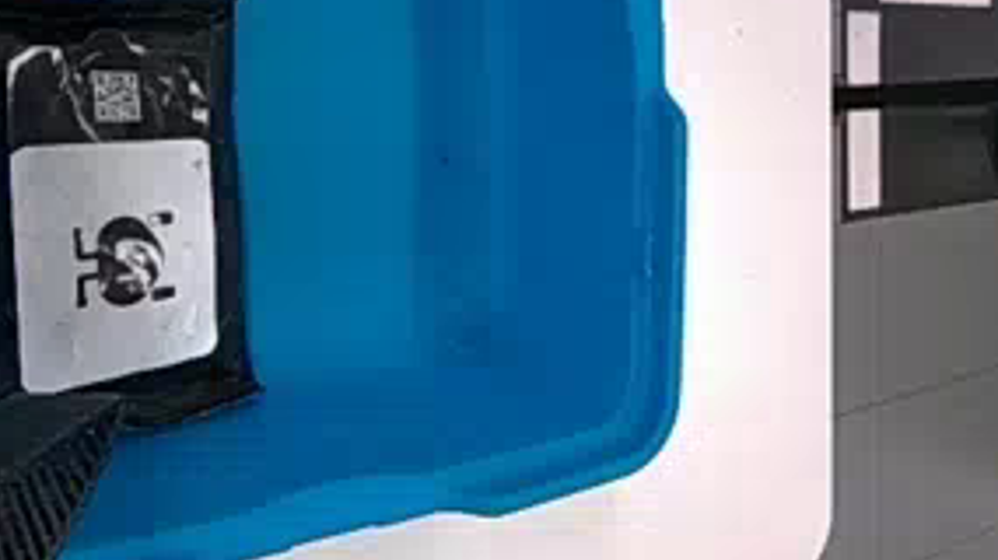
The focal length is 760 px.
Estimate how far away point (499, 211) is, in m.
0.294
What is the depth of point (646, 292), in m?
0.247
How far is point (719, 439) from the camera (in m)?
0.360
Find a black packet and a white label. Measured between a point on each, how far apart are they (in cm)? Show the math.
Black packet: pixel (75, 71), depth ≈ 19.8 cm
White label: pixel (110, 201), depth ≈ 20.6 cm
Gap across the image ≈ 3.5 cm
Depth gap = 20.6 - 19.8 = 0.8 cm
Distance = √(gap across the image² + depth gap²) = √(3.5² + 0.8²) = 3.6 cm
